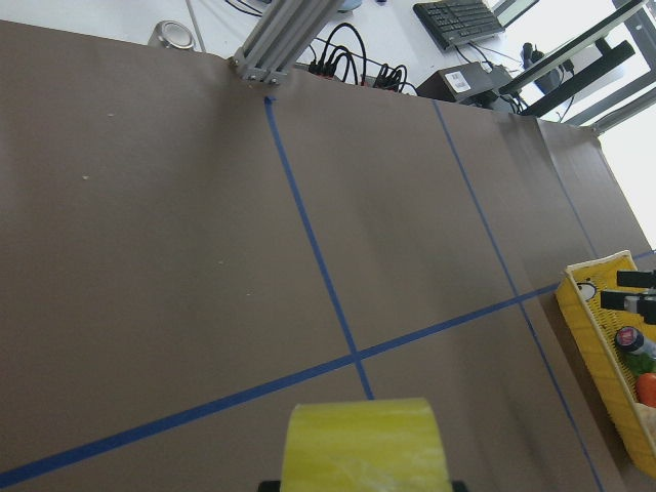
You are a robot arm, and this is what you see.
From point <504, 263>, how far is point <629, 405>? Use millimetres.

308 millimeters

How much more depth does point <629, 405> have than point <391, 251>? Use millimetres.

130 millimeters

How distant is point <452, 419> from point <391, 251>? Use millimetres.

231 millimeters

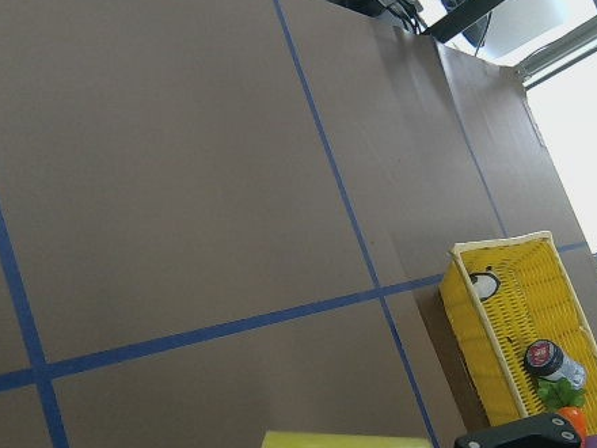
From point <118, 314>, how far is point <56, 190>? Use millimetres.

98 millimeters

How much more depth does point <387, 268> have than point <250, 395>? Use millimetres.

219 millimeters

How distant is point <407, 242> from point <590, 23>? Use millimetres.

820 millimeters

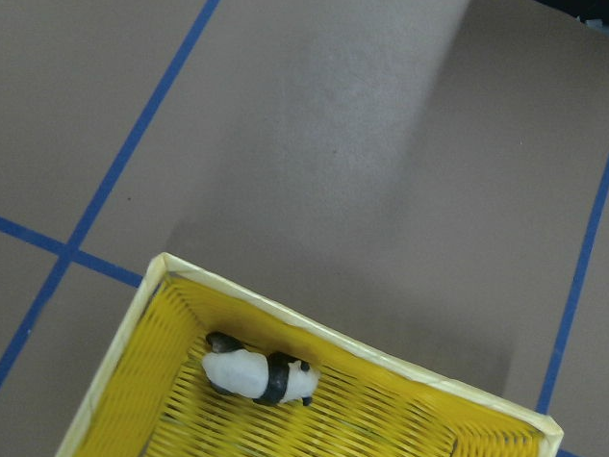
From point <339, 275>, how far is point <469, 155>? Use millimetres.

164 millimeters

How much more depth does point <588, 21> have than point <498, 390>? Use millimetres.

80 millimeters

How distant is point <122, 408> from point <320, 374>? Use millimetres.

137 millimeters

